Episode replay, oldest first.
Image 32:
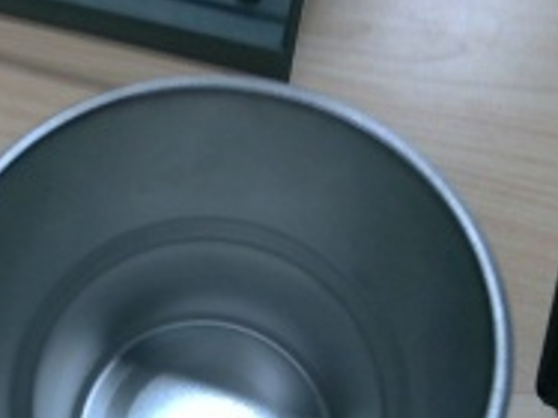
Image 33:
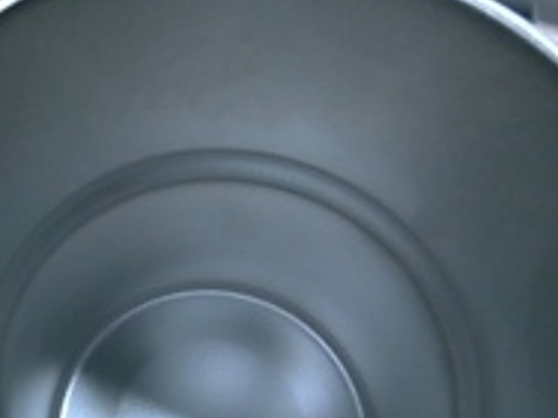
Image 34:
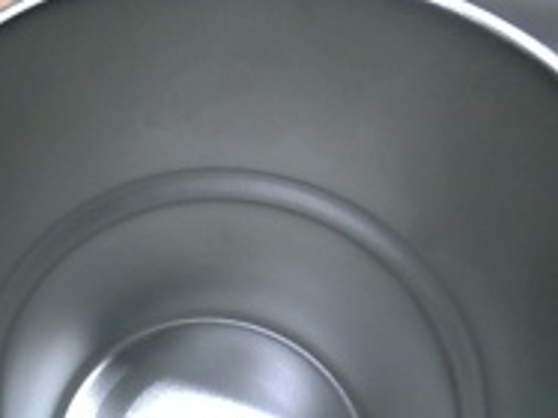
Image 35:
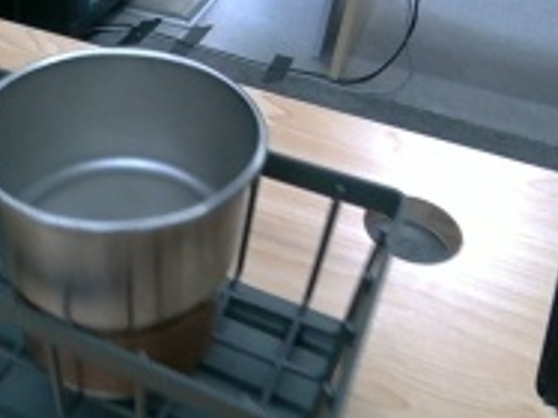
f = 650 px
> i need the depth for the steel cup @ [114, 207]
Around 20.2 cm.
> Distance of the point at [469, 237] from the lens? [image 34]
That's 7.7 cm.
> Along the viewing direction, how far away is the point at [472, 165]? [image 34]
About 7.4 cm.
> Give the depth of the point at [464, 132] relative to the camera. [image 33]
7.7 cm, roughly.
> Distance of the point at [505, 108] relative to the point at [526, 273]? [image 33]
I get 1.7 cm.
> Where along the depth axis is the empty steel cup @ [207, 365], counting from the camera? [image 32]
About 14.2 cm.
